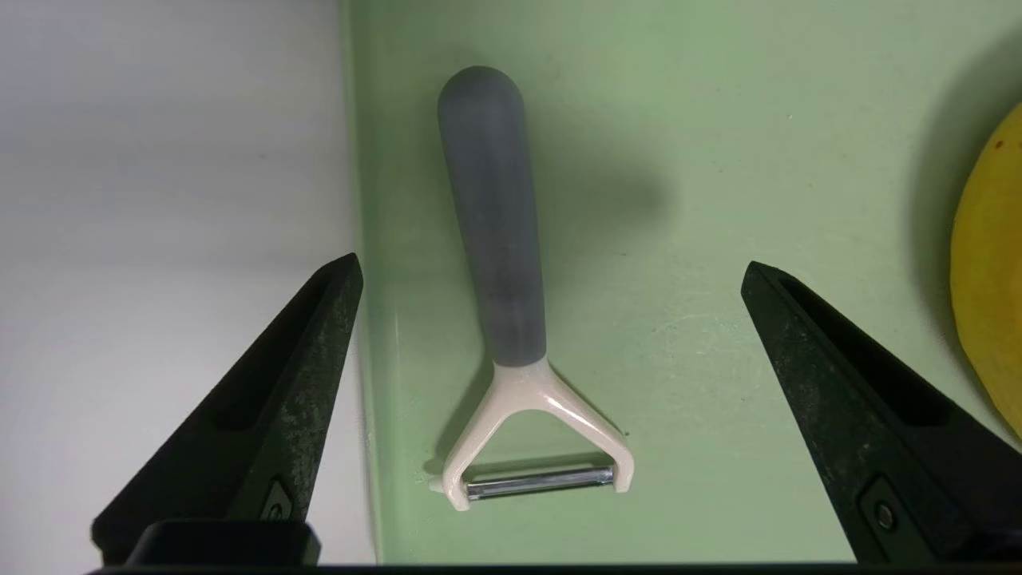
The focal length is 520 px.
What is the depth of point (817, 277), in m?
0.166
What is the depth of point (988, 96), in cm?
15.0
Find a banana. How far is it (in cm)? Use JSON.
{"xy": [988, 218], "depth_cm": 14.1}
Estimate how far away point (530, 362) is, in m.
0.164
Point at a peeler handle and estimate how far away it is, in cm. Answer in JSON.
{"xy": [481, 109], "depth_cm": 13.5}
